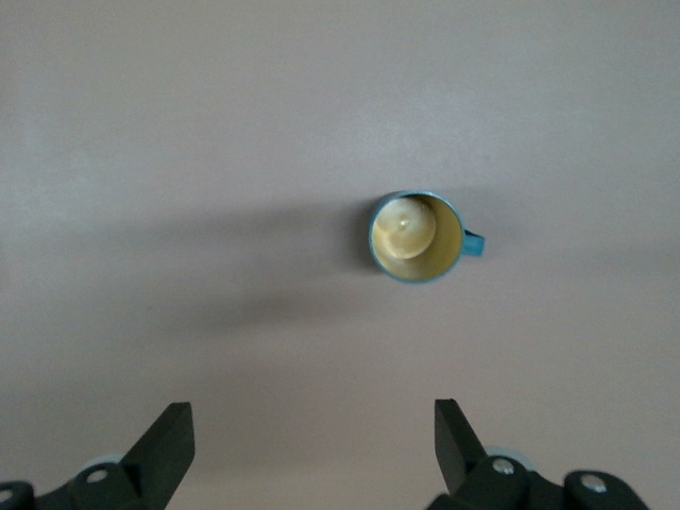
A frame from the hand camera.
Hand placement for shoving the handle away from the gripper: left or right side of it, from the camera's view?
A) left B) right
A
If the photo were rotated a quarter turn clockwise, would the handle end up nearer the bottom or top?
A) top B) bottom
B
